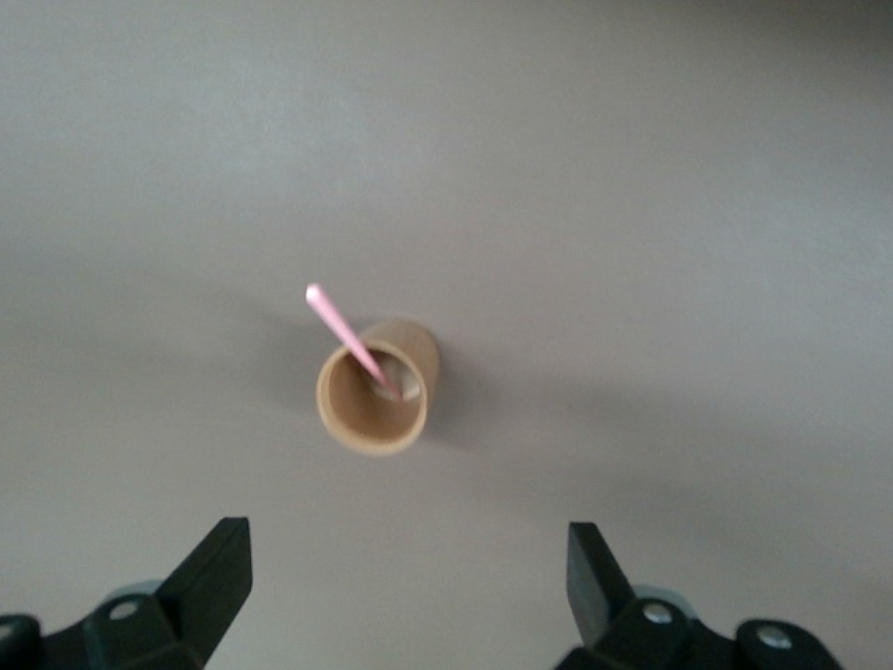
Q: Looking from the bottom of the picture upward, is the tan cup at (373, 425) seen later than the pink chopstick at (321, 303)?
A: No
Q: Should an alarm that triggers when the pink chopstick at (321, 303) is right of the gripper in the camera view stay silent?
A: Yes
